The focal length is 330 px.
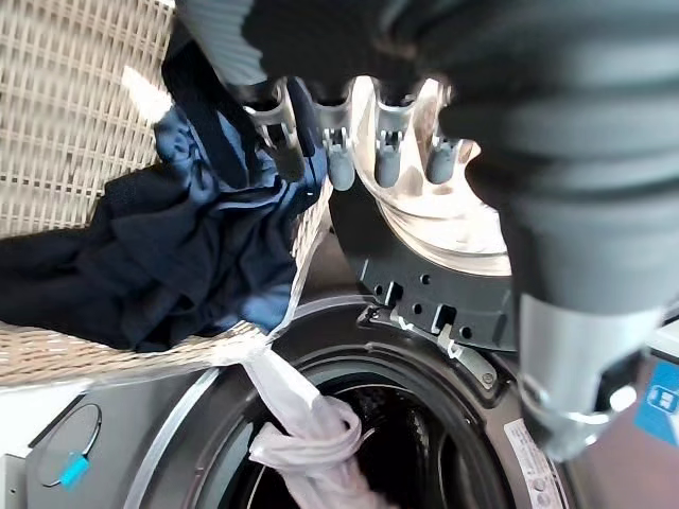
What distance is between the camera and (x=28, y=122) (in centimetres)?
22.0

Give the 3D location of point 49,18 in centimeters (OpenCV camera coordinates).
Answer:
(-18.7, -16.1, 20.4)

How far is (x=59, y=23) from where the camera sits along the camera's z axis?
208 mm

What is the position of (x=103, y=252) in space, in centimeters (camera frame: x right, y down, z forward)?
(-18.0, -1.5, 24.6)

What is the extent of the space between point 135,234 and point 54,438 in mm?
317

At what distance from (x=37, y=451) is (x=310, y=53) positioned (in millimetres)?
524

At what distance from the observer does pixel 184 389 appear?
1.444ft

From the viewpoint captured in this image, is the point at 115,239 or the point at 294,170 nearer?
the point at 294,170

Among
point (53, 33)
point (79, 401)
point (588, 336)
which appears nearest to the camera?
point (588, 336)

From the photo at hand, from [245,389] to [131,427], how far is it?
0.479ft

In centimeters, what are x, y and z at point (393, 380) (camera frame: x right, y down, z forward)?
(5.1, 11.9, 36.9)

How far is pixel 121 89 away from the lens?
242 millimetres

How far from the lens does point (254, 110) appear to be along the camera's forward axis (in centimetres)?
11.1

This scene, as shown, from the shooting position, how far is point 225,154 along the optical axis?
255 mm

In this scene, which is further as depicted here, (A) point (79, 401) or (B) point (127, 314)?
(A) point (79, 401)

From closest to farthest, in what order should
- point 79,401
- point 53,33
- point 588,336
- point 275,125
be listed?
point 588,336
point 275,125
point 53,33
point 79,401

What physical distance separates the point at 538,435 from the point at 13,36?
334 millimetres

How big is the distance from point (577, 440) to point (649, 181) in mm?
63

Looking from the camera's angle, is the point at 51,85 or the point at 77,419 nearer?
the point at 51,85

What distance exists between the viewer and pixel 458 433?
1.029 ft

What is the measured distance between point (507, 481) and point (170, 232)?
0.335m

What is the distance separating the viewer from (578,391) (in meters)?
0.069

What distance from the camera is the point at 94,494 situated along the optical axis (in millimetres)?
402
